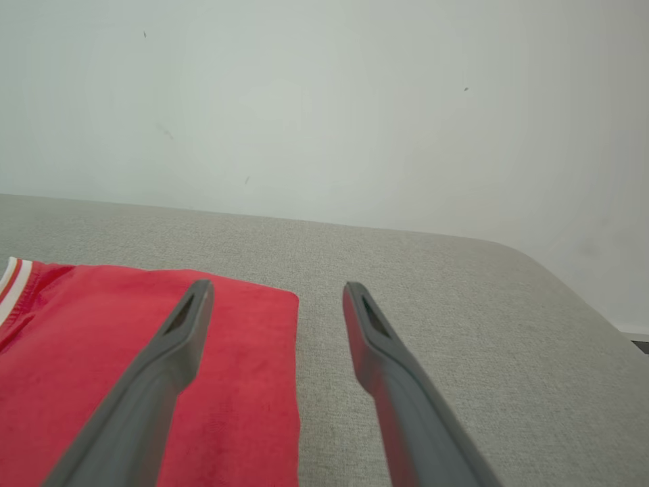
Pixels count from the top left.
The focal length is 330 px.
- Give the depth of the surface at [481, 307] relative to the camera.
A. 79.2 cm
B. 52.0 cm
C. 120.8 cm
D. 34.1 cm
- D
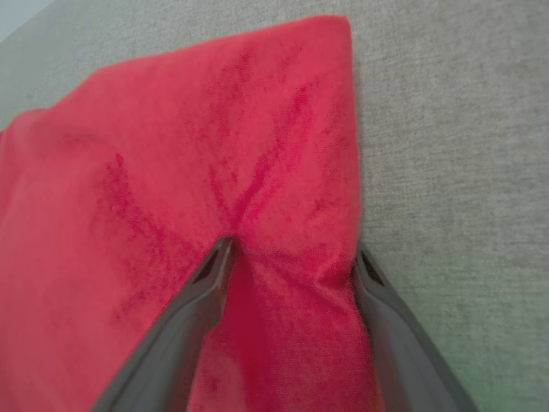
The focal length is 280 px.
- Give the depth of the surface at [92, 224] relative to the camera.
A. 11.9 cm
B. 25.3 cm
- A
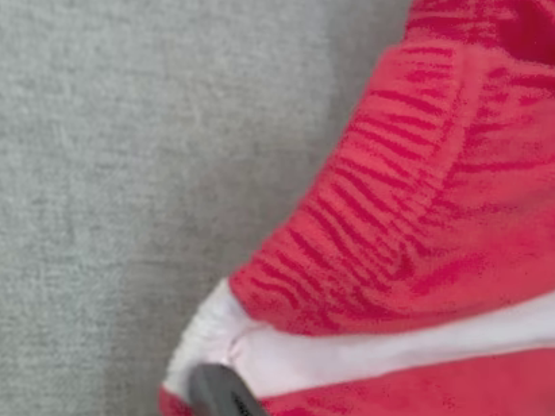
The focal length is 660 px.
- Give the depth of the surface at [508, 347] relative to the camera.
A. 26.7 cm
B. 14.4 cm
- B
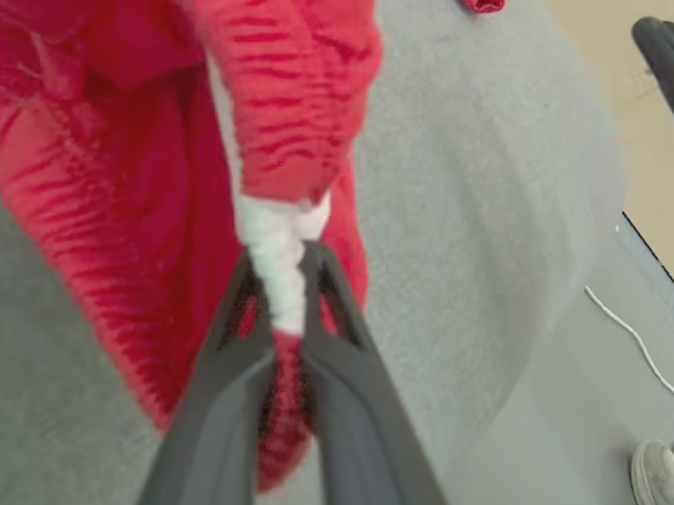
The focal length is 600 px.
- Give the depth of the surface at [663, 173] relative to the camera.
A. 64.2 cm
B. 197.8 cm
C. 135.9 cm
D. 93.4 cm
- C
